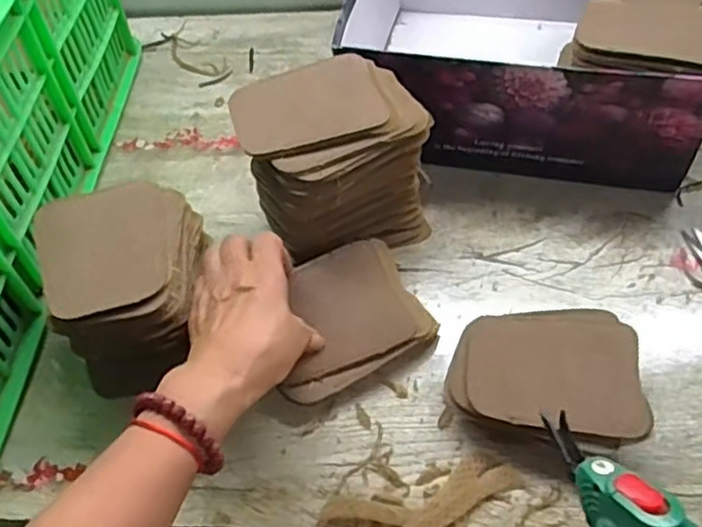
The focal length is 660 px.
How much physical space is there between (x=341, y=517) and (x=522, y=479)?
0.122m

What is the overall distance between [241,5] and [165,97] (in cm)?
18.2

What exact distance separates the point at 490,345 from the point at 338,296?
0.118 m

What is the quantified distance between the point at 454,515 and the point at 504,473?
0.046 m

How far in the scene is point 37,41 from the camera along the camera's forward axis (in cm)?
54.3

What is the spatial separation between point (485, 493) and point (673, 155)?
32.3cm

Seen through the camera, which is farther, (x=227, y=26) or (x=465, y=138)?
(x=227, y=26)

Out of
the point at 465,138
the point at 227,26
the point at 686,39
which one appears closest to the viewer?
the point at 686,39

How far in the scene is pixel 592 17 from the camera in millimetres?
563

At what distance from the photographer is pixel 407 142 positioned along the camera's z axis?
1.664 ft

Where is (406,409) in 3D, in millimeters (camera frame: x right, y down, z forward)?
(40, 105, 475)

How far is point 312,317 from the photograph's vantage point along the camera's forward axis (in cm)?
49.4

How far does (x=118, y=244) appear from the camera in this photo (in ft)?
1.466

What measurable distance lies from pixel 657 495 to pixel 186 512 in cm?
29.5

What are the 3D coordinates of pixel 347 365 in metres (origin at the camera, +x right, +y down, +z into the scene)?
(-0.002, 0.074, 0.481)

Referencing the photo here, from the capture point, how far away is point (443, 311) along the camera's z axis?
20.78 inches

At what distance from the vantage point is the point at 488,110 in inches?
22.03

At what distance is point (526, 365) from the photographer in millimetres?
450

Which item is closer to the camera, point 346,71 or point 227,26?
point 346,71

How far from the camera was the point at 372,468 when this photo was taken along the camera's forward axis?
449 millimetres

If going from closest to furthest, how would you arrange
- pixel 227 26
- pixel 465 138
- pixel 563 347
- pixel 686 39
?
pixel 563 347
pixel 686 39
pixel 465 138
pixel 227 26

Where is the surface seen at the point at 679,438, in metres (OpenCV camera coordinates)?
(0.223, 0.119, 0.448)
